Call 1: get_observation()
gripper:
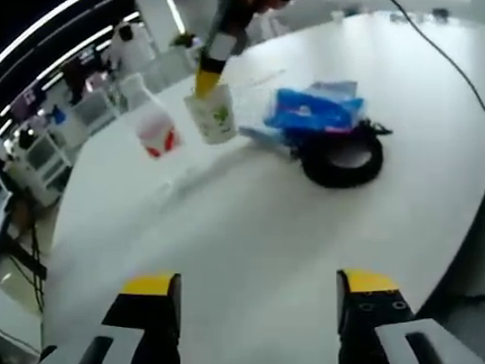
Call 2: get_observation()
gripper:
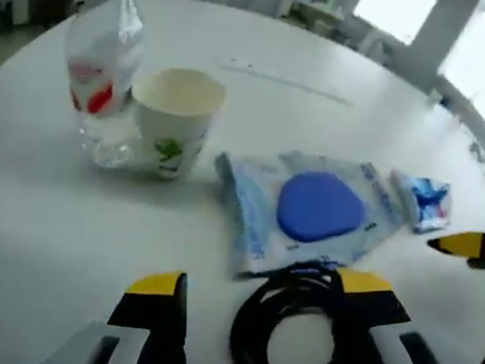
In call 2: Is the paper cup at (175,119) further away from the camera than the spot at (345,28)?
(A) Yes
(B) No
(B)
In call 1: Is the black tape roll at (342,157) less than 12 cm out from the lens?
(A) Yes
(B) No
(B)
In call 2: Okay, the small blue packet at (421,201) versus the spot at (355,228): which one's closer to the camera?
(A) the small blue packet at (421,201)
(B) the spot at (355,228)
(B)
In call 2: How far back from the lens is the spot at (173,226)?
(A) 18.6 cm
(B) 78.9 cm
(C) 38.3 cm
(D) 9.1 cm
(A)
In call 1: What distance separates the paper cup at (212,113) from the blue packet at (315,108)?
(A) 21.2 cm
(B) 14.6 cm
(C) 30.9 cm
(B)
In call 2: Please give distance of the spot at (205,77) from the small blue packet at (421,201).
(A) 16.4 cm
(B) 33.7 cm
(B)
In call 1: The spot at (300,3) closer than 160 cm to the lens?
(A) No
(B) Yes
(A)
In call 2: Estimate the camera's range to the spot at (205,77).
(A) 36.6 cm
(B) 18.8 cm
(B)
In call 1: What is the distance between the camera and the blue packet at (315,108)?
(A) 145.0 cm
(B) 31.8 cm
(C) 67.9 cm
(B)
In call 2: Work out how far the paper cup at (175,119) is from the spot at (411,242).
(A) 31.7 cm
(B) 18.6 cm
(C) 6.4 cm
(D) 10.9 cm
(A)
